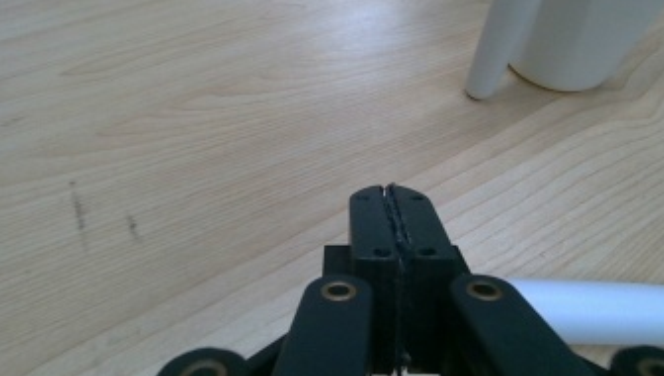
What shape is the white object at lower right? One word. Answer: Cylindrical
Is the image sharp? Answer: No, it looks somewhat soft and grainy.
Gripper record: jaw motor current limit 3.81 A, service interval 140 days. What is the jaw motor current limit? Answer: 3.81 A
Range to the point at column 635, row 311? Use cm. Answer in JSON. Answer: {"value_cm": 16.4}
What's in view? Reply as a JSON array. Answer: ["black gripper", "wood-grain surface", "white rod-like object", "white rounded object", "white cylindrical object"]
